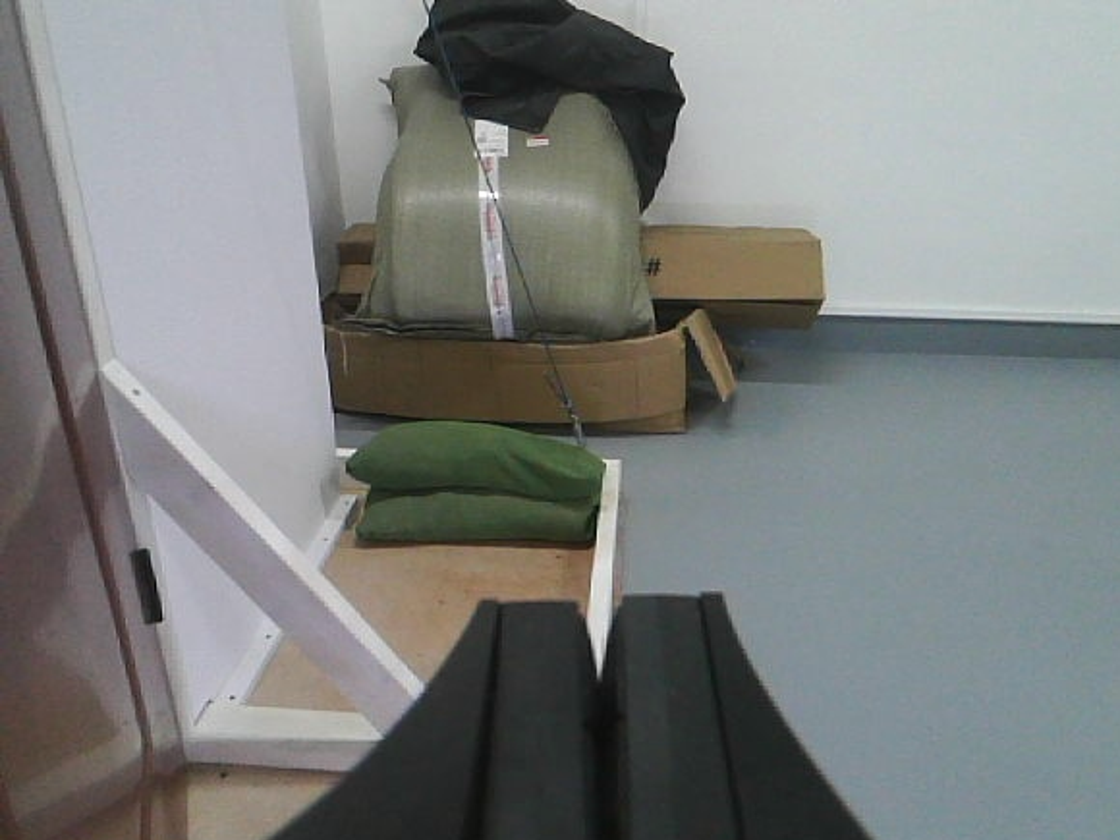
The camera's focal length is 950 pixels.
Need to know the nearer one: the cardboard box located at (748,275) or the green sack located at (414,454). the green sack
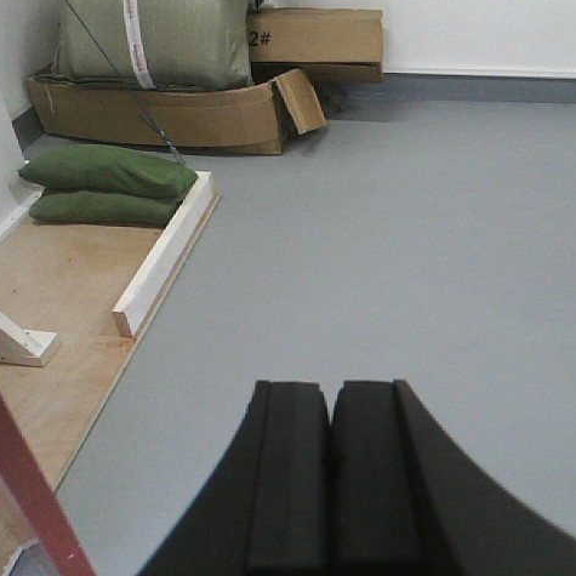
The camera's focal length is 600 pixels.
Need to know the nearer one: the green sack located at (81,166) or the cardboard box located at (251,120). the green sack
